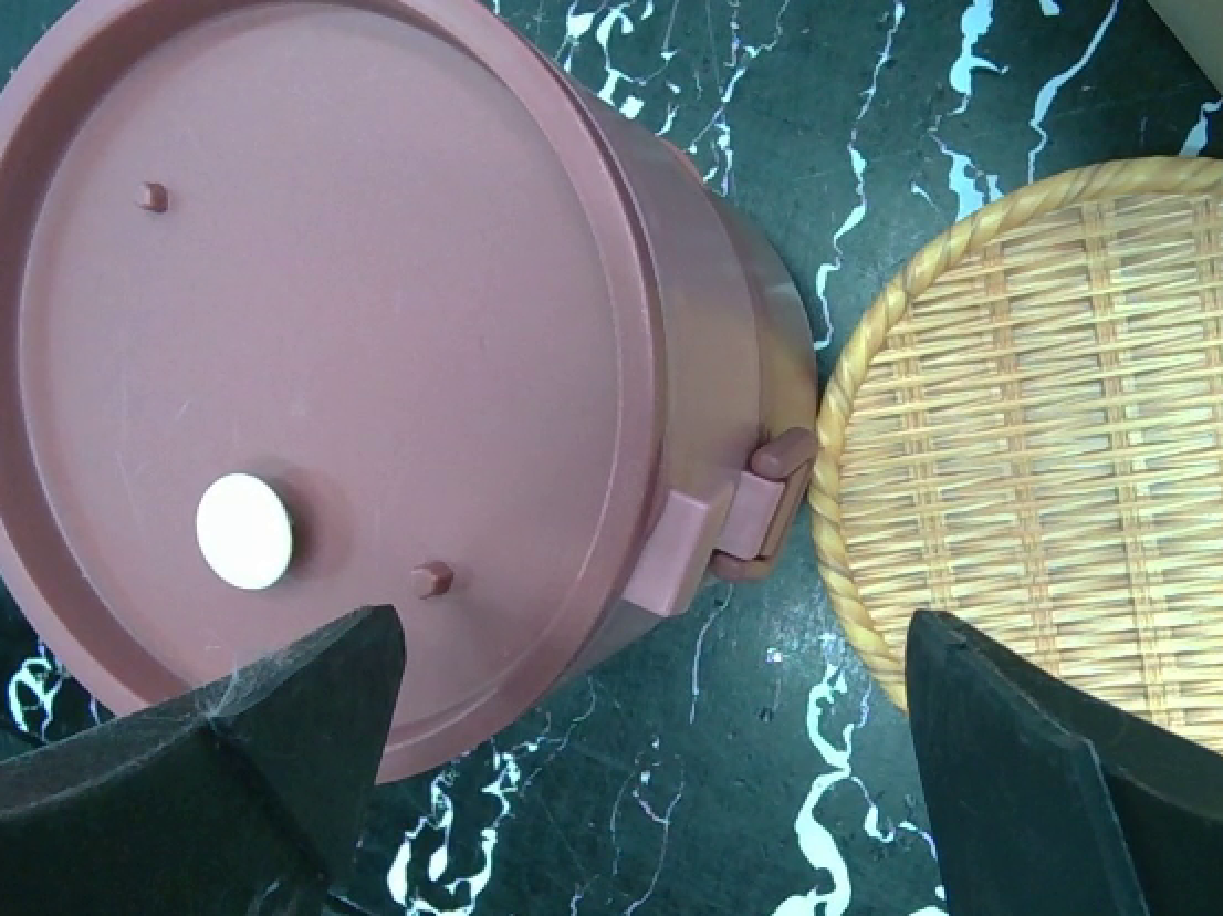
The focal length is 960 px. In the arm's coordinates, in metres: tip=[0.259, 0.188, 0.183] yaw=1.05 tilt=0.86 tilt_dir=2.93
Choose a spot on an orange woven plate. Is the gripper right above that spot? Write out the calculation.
Orange woven plate: at (1173, 461)
Going straight down, the gripper lands at: (661, 620)
Gap right in the picture ≈ 0.096 m
Gap up in the picture ≈ 0.024 m
Picture right, in the arm's axes = (cos(yaw), sin(yaw)) = (cos(1.05), sin(1.05)) = (0.498, 0.867)
Picture up, in the arm's axes = (-sin(yaw), cos(yaw)) = (-0.867, 0.498)
Move = gap right * picture right + gap up * picture up = 0.096 * (0.498, 0.867) + 0.024 * (-0.867, 0.498) = (0.027, 0.095) m
Target = tip + move = (0.259, 0.188) + (0.027, 0.095) = (0.286, 0.283) m
Distance to move = sqrt(0.027^2 + 0.095^2) = 0.099 m
Lined up (within 0.02 m)? 0.099 >= 0.02, so no
